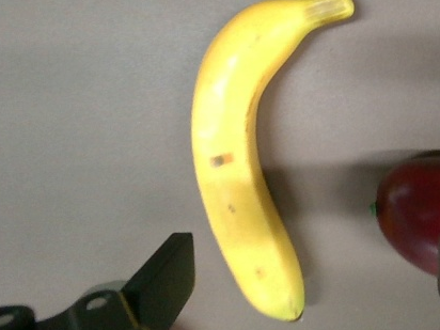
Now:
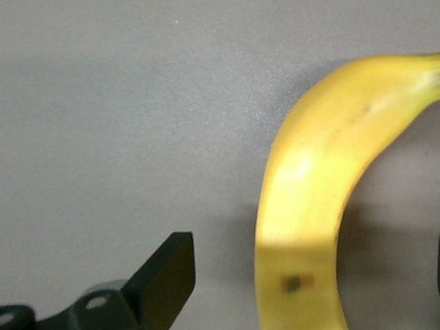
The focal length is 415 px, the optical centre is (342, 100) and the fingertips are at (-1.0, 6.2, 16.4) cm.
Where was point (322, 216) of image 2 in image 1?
[235, 115]
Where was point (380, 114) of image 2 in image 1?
[268, 41]
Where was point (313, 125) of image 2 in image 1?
[222, 53]
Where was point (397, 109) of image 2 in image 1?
[281, 37]
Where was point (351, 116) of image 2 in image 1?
[247, 44]
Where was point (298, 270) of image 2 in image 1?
[221, 151]
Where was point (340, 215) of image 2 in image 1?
[249, 114]
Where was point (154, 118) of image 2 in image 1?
[117, 62]
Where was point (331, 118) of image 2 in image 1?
[234, 46]
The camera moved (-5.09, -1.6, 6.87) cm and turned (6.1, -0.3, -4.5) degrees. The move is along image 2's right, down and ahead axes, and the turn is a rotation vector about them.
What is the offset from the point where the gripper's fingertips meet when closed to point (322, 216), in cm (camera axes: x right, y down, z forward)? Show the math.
In image 1: (235, 115)
Lens distortion: small
Without the rotation = (235, 115) rotated by (-6.1, 0.3, 4.5) degrees = (234, 151)
Parallax in x = 234 − 322 = -88 px
Pixels from centre = 234 − 342 = -108 px
Depth = (focal length × move right − pixels from centre × move ahead) ÷ parallax = (415 × (-5.09) − (-108) × 6.87) ÷ (-88) = (-2112.35 − (-741.96)) ÷ (-88) = -1370.39 ÷ (-88) = 15.6 cm
Right of the camera = (x − centre x) × depth ÷ focal length = (322 − 342) × 15.6 ÷ 415 = -0.8 cm
Down from the camera = (y − centre y) × depth ÷ focal length = (216 − 100) × 15.6 ÷ 415 = 4.4 cm
From the fingertips = (right, down, depth) − fingertips = (-0.8, 4.4, 15.6) − (-1.0, 6.2, 16.4) = (0.2, -1.8, -0.8) cm
Between the fingers? no
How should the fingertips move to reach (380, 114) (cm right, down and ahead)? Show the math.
In image 1: (268, 41)
Lens distortion: small
Without the rotation = (268, 41) rotated by (-6.1, 0.3, 4.5) degrees = (274, 80)
Parallax in x = 274 − 380 = -106 px
Pixels from centre = 274 − 342 = -68 px
Depth = (focal length × move right − pixels from centre × move ahead) ÷ parallax = (415 × (-5.09) − (-68) × 6.87) ÷ (-106) = (-2112.35 − (-467.16)) ÷ (-106) = -1645.19 ÷ (-106) = 15.5 cm
Right of the camera = (x − centre x) × depth ÷ focal length = (380 − 342) × 15.5 ÷ 415 = 1.4 cm
Down from the camera = (y − centre y) × depth ÷ focal length = (114 − 100) × 15.5 ÷ 415 = 0.5 cm
From the fingertips = (right, down, depth) − fingertips = (1.4, 0.5, 15.5) − (-1.0, 6.2, 16.4) = (2.4, -5.7, -0.9) cm
Between the fingers? no
